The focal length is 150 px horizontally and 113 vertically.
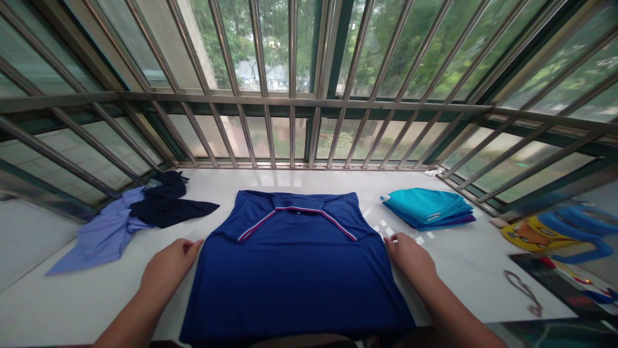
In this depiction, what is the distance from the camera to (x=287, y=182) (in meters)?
0.871

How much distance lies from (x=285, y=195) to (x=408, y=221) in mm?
455

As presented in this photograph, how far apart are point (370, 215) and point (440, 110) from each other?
2.049 ft

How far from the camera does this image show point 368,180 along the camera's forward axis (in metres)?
0.783

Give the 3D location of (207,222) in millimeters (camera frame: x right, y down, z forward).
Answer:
(-338, 242, 520)

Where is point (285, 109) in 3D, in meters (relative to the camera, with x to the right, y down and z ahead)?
(-0.078, -0.323, 0.611)

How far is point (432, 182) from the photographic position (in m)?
0.779

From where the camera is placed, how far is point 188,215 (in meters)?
0.542

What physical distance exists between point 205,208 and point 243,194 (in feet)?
0.489

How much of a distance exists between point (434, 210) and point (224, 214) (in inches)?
28.78

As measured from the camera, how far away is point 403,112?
0.630 m

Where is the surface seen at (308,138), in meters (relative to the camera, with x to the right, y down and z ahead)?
(0.020, -0.207, 0.762)

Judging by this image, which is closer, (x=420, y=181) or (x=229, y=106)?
(x=229, y=106)

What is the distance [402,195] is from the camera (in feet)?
1.934

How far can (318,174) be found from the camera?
0.817 meters

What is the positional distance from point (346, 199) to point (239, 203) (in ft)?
1.430

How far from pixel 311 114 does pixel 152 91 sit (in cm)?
57.9

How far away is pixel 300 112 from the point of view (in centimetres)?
64.9

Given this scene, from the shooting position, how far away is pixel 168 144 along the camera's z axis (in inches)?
29.33
